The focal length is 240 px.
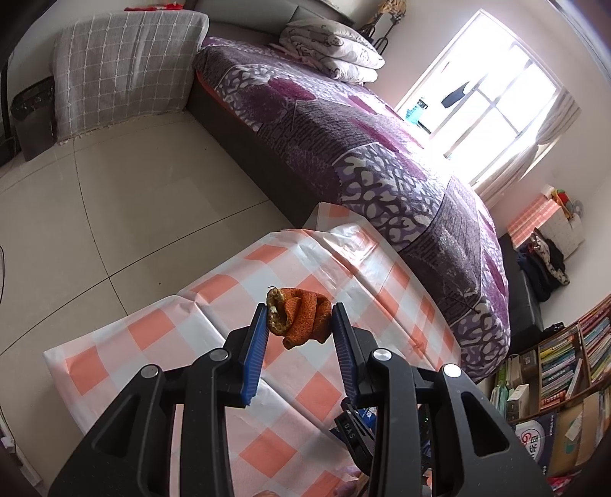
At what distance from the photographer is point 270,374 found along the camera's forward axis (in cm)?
27.3

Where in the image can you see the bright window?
(493,99)

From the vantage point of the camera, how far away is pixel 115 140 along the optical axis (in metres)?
0.633

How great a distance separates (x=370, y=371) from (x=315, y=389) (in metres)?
0.261

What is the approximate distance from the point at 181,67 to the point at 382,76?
7.031ft

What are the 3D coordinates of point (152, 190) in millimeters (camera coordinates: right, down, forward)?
(-469, -198, 619)

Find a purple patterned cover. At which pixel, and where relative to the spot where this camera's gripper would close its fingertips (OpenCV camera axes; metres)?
(344, 126), offset (0.131, -0.417, 0.498)

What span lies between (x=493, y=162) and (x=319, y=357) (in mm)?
2578

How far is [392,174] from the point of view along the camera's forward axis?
594 mm

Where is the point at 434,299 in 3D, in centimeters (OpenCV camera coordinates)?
(35.5, 12.4, 54.8)

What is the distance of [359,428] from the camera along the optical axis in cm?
19.4

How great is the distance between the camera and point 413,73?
168.8cm

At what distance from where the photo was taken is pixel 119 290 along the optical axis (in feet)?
1.432

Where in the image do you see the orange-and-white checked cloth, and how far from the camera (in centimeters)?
(214, 291), 30.1 centimeters

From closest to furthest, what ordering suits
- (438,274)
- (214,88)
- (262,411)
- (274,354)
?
(262,411), (274,354), (438,274), (214,88)

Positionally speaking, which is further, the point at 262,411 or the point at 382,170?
the point at 382,170

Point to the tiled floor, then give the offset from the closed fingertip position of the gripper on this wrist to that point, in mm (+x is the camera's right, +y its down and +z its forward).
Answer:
(115, 206), offset (-550, -173, 397)

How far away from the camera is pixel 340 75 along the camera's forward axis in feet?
3.772

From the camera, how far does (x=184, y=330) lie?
0.825 feet

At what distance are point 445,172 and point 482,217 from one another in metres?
0.364

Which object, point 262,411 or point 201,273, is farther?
point 201,273
